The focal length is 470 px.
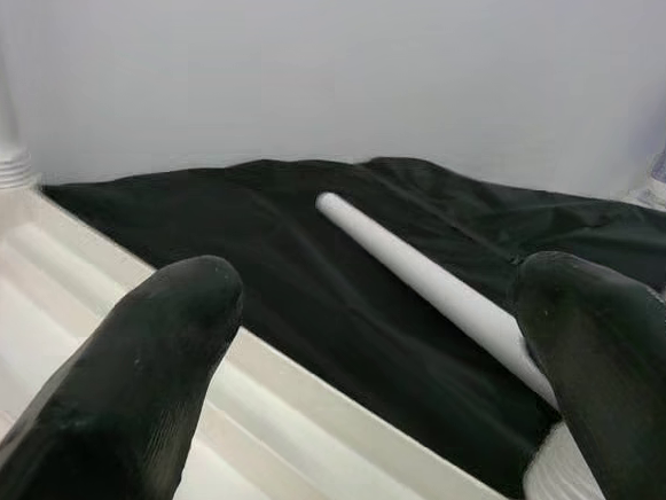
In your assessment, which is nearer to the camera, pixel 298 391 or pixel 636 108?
pixel 298 391

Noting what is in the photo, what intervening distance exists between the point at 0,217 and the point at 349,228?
324 millimetres

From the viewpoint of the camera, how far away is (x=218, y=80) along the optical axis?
1.607 ft

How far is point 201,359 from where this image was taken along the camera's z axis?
0.078 metres

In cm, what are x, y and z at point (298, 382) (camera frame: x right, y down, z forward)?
(-2.2, 8.3, 29.6)

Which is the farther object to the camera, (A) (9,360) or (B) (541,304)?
(A) (9,360)

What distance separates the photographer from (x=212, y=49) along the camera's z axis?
47.2 centimetres

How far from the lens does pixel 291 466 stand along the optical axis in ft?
0.841

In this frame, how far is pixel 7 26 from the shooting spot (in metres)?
0.359

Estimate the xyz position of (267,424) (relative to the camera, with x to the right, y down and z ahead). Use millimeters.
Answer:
(-39, 105, 283)

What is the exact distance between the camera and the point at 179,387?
0.070 meters

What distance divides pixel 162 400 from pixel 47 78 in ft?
1.388

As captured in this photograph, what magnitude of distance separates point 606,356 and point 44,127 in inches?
18.03

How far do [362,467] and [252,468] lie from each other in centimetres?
6.3

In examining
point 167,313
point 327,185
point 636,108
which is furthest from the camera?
point 636,108

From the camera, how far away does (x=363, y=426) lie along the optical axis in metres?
0.277

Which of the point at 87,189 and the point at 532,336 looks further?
the point at 87,189

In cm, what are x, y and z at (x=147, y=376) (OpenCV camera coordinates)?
(-2.5, 1.7, 6.4)

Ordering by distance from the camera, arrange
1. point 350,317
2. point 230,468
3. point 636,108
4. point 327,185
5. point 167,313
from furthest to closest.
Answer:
1. point 636,108
2. point 327,185
3. point 350,317
4. point 230,468
5. point 167,313

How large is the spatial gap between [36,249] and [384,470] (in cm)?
33.2

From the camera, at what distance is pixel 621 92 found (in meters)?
0.851

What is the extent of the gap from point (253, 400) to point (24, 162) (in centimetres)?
29.4

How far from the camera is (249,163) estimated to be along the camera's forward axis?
55.8cm
